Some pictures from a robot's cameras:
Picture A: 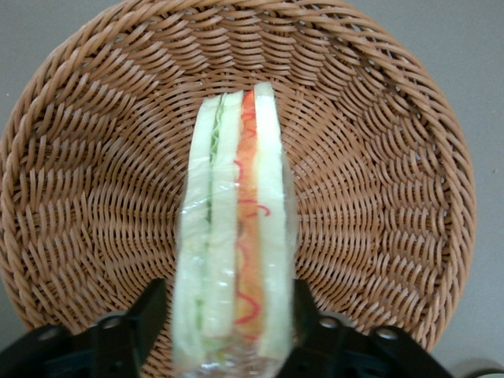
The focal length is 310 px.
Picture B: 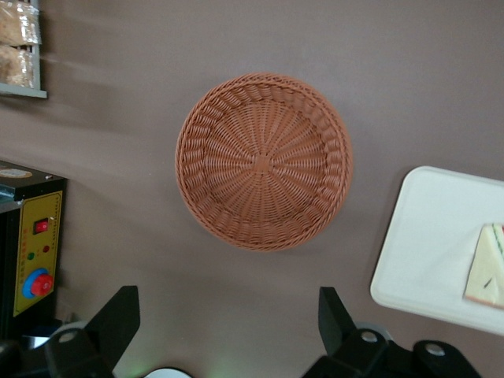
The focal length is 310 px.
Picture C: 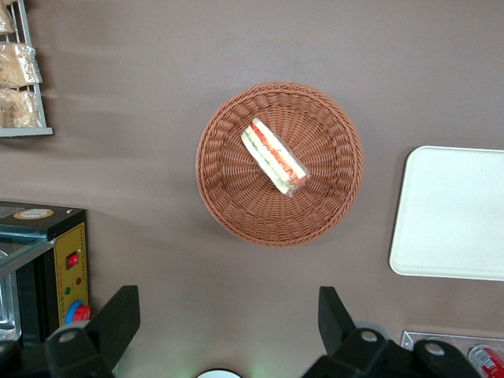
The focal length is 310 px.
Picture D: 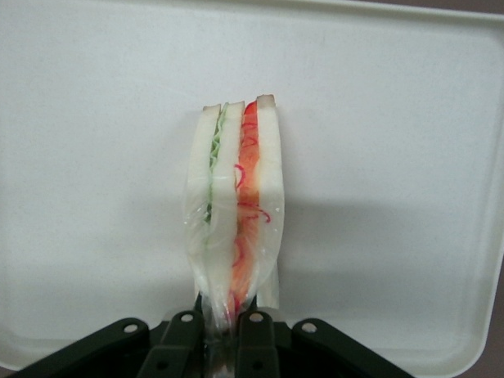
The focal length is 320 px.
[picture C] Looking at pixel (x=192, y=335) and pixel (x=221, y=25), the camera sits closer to pixel (x=221, y=25).
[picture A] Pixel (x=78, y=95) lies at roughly 18 cm from the camera.
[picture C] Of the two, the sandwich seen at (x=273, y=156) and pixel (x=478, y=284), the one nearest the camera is the sandwich seen at (x=273, y=156).
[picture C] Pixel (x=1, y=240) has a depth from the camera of 49 cm.
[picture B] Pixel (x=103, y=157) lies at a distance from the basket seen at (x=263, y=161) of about 32 cm.
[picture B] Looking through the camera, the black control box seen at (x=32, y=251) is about 56 cm away.
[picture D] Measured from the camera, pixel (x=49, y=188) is 22 cm away.
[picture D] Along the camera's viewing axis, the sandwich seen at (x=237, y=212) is 14 cm out.
